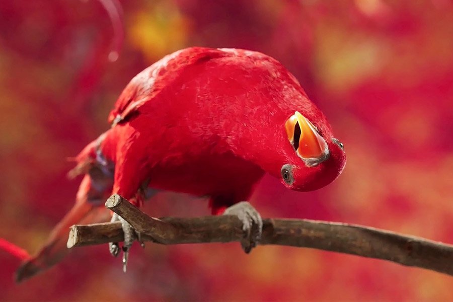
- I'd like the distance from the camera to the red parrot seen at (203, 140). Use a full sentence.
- The picture puts the red parrot seen at (203, 140) at a depth of 54.1 cm.
